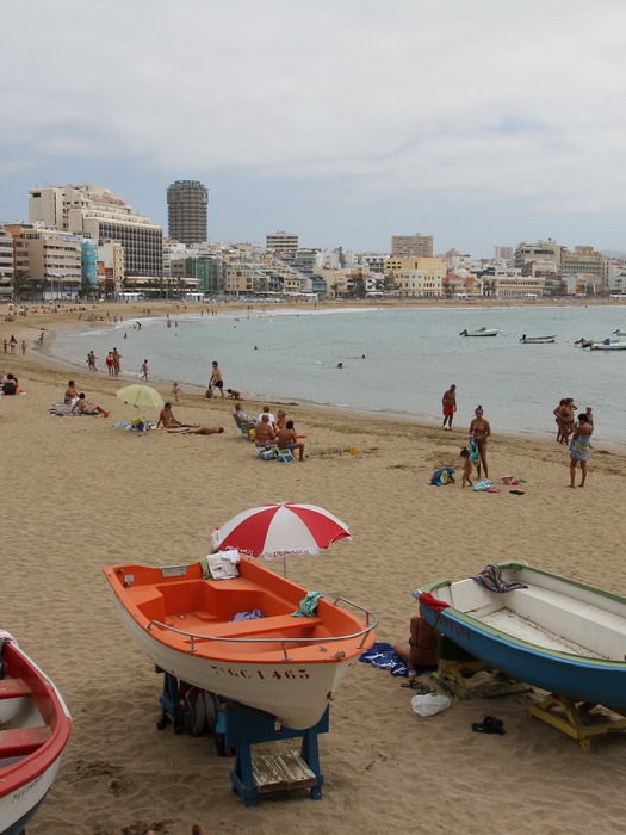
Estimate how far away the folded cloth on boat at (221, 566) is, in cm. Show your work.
Edges: (201, 562), (240, 562)
Real size ≈ 33.9 cm
Size in pixels = 240 - 201 = 39 px
Focal length ≈ 840 px
Depth = focal length · real size / size in pixels = 840 · 33.9 / 39 = 730.2 cm
